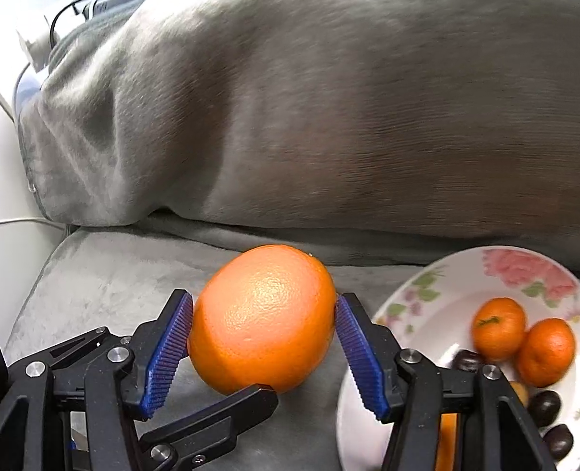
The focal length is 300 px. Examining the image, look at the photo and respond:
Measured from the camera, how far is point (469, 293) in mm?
158

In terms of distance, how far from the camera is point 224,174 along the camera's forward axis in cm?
18.5

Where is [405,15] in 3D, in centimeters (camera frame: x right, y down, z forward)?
(4.1, -7.3, 7.4)

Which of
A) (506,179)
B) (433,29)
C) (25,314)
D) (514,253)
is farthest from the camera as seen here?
(25,314)

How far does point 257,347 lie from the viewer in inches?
4.02

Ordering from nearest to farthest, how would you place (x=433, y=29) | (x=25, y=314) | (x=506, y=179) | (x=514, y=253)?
(x=433, y=29), (x=506, y=179), (x=514, y=253), (x=25, y=314)

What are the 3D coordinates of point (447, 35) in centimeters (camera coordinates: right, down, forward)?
(5.6, -6.6, 7.3)

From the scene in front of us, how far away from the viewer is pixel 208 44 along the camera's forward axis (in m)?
0.112

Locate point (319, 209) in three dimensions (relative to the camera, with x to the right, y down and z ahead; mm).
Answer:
(17, -15, 169)

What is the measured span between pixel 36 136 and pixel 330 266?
35.8 centimetres

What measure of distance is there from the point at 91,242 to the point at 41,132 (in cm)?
16.0

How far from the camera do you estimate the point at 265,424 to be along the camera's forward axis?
0.534 ft

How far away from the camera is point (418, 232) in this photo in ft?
0.545

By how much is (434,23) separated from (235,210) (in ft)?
0.560

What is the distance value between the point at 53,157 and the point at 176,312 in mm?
301

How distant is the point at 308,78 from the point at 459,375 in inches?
4.71

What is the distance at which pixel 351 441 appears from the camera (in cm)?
12.4

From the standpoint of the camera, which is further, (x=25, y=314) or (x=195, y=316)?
(x=25, y=314)

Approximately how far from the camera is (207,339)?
0.108 metres

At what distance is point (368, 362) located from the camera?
0.080 m

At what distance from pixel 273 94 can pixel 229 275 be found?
3.24 inches

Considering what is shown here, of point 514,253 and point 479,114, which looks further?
point 514,253
